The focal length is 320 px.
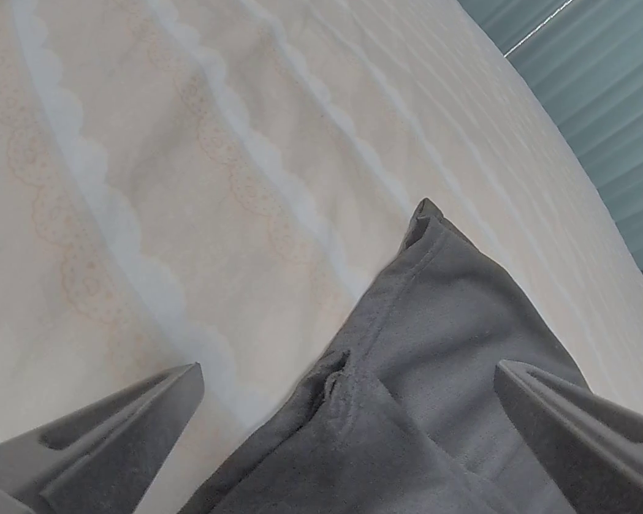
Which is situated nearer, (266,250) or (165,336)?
(165,336)

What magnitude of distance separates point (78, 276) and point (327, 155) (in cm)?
14.0

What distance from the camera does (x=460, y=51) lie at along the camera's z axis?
1.607 ft

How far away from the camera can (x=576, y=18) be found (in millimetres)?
853

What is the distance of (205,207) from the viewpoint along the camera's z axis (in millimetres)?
130

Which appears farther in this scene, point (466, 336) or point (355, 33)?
point (355, 33)

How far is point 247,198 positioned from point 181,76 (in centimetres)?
7.6

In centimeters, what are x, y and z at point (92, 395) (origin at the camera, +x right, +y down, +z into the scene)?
(-7.3, 4.6, 8.7)

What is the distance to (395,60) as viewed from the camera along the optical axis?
291 mm

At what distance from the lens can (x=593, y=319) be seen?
1.144 ft

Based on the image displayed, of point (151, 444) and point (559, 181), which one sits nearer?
point (151, 444)

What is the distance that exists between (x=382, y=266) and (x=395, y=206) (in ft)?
0.159

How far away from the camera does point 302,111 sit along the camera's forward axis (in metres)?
0.183

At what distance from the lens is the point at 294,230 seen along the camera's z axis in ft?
0.495

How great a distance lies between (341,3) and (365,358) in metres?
0.360

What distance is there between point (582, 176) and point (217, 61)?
104.3 cm

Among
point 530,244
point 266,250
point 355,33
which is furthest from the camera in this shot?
point 530,244

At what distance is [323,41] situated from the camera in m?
0.228

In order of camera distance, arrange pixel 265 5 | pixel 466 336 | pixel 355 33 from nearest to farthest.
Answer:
pixel 466 336 < pixel 265 5 < pixel 355 33

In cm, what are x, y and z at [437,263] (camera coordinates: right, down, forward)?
(6.7, 0.4, 17.7)

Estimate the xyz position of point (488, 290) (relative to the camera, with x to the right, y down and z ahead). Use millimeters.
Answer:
(115, 25, 203)

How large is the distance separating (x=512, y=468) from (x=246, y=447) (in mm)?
164

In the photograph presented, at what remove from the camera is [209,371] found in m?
0.110
